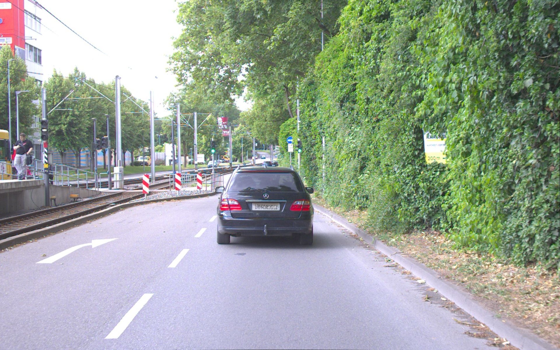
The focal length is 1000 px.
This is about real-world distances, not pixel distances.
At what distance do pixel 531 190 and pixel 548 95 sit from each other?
1158mm

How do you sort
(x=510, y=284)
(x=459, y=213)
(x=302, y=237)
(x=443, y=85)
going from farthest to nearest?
(x=302, y=237)
(x=459, y=213)
(x=443, y=85)
(x=510, y=284)

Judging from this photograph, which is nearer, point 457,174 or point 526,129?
point 526,129

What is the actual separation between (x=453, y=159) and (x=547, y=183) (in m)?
6.51

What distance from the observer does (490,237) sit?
13020 millimetres

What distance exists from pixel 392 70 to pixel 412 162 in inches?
78.2

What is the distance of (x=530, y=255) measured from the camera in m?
11.4

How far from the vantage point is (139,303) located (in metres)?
11.1

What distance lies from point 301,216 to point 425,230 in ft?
7.46

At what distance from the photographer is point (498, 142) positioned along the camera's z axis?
1275 cm

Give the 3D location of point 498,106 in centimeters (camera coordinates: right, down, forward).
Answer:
(272, -79, 1230)

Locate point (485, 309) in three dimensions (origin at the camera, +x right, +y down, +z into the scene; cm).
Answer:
(204, 135, 984)

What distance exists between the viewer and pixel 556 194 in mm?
10365

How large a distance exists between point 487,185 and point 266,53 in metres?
32.7

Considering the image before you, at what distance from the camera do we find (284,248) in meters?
18.3

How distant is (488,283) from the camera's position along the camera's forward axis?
11286 millimetres

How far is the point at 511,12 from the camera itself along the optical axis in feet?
34.5

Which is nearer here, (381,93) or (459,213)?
(459,213)

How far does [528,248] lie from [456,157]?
286 centimetres

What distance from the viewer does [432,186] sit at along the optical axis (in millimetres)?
17141

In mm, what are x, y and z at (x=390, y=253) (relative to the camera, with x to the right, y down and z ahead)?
(1903, 1382, 16937)

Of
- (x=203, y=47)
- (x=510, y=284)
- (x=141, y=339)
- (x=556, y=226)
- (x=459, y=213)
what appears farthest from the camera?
(x=203, y=47)
